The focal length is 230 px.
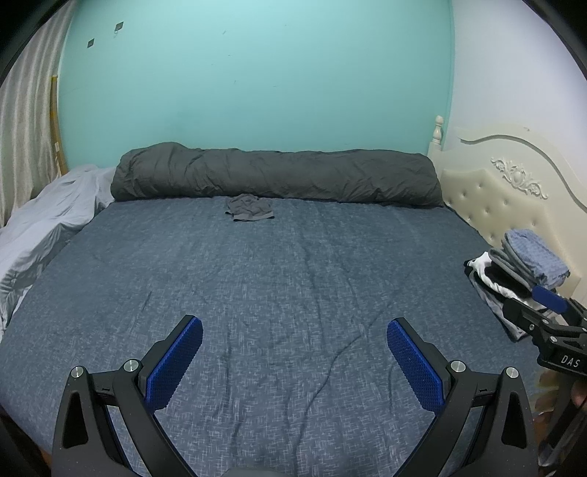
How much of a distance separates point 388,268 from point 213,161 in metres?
0.889

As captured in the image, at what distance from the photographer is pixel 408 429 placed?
0.966 ft

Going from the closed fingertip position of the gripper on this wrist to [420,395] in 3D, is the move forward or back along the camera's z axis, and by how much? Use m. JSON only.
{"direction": "back", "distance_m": 0.059}

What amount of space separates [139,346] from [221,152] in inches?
37.59

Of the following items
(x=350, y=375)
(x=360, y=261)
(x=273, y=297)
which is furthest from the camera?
(x=360, y=261)

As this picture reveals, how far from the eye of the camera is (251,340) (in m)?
0.450

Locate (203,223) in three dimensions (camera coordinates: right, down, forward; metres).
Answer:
(-0.349, -0.108, 0.812)

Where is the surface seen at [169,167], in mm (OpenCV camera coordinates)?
(-587, -396, 898)

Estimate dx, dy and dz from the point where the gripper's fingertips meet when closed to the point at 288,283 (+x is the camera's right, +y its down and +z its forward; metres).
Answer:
(-0.018, 0.051, 0.483)

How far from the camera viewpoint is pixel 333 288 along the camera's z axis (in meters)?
0.615

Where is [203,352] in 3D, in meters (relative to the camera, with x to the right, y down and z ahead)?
(-0.186, 0.204, 0.405)

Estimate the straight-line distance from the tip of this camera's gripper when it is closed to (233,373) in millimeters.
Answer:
339

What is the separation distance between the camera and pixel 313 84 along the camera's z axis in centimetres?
102.1

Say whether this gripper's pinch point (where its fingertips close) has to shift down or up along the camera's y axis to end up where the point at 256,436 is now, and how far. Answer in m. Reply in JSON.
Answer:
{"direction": "down", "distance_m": 0.274}

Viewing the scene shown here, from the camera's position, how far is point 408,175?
3.624ft

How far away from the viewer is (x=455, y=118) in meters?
1.014

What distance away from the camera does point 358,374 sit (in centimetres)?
40.9

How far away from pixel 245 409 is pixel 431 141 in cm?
172.2

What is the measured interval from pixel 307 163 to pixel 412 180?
1.960 feet

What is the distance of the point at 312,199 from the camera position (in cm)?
108.0

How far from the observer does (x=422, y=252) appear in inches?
31.80

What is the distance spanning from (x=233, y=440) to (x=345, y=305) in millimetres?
413

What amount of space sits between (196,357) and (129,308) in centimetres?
24.0

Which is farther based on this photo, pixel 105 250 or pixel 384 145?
pixel 384 145

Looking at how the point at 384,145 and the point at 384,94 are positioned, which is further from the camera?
the point at 384,145

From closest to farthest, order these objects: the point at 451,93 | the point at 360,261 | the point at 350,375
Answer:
the point at 350,375 < the point at 360,261 < the point at 451,93
